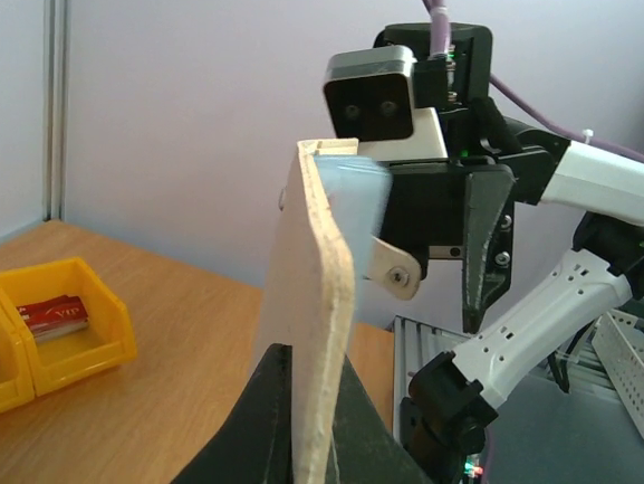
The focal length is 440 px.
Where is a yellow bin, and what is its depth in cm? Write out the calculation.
Location: (75, 356)
Endpoints: (19, 334), (115, 295)
Size in the image = √((115 − 19)² + (334 − 295)²) = 104 px
Physical size ≈ 12.0 cm
Depth = focal length × physical size / size in the image = 440 × 12.0 / 104 = 50.8 cm
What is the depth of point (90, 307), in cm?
61.7
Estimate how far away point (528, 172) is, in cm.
30.6
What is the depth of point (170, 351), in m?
0.622
